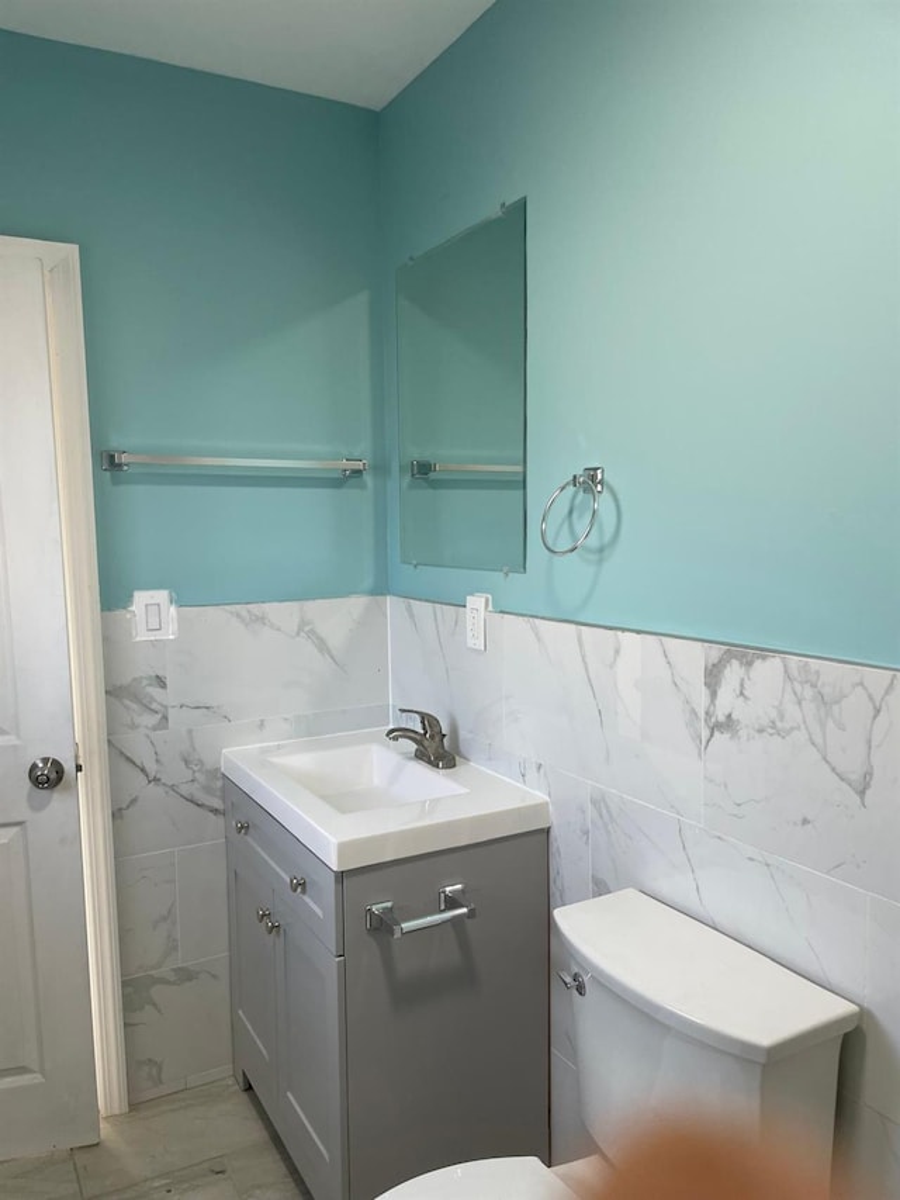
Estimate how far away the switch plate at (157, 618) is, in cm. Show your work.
Edges: (153, 589), (153, 641)
Actual size ≈ 12.4 cm
Apparent size = 641 − 589 = 52 px
Focal length ≈ 890 px
Distance = focal length × actual size ÷ apparent size = 890 × 12.4 ÷ 52 = 212.2 cm
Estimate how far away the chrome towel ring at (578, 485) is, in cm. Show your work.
Edges: (587, 466), (560, 557)
Actual size ≈ 17.8 cm
Apparent size = √((587 − 560)² + (557 − 466)²) = 95 px
Distance = focal length × actual size ÷ apparent size = 890 × 17.8 ÷ 95 = 166.8 cm
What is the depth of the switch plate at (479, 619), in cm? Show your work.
Edges: (478, 593), (476, 650)
Actual size ≈ 13.0 cm
Apparent size = √((478 − 476)² + (650 − 593)²) = 57 px
Distance = focal length × actual size ÷ apparent size = 890 × 13.0 ÷ 57 = 203.0 cm
